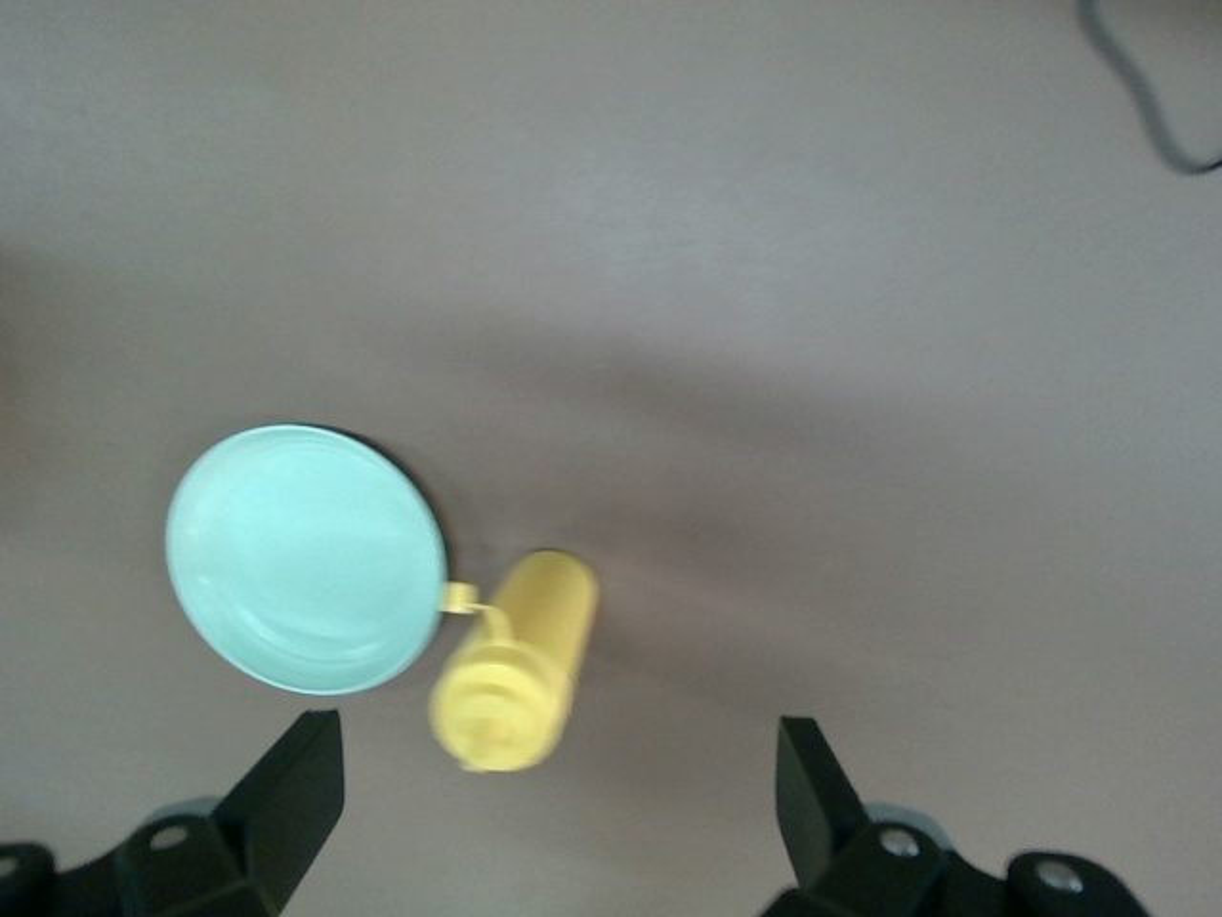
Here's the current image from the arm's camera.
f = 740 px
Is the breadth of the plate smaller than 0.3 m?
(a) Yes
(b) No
a
